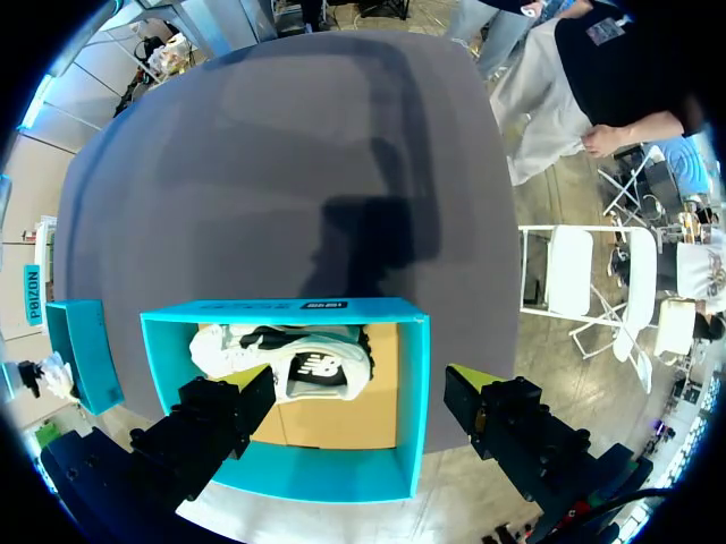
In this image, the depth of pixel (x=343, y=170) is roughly 36.2cm.
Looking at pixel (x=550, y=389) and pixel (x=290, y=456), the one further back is pixel (x=550, y=389).
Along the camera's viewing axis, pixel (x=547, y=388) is 121.5cm out.
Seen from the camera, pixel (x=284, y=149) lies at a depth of 35.8cm.
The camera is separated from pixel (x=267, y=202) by 36.1cm.
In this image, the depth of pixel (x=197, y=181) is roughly 35.5cm.
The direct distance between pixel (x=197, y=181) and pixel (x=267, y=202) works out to 16.9cm.
